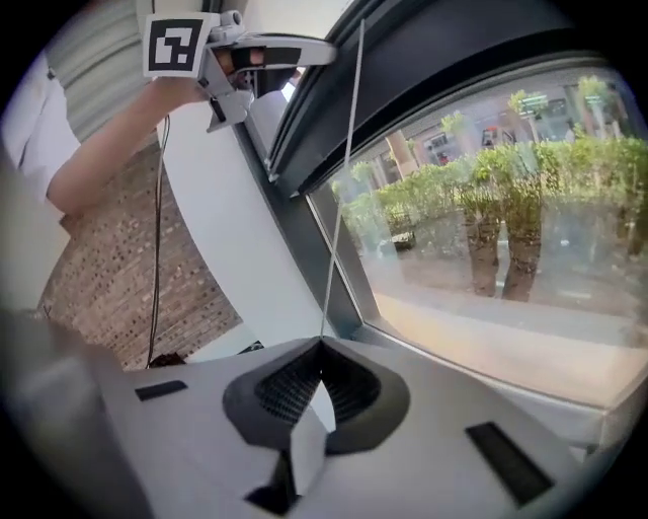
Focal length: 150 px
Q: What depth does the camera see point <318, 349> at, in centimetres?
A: 9.9 cm
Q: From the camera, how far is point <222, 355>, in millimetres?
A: 1302 mm
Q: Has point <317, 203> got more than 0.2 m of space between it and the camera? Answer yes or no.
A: yes
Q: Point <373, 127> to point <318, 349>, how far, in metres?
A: 0.276 m
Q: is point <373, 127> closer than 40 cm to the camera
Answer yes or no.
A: yes
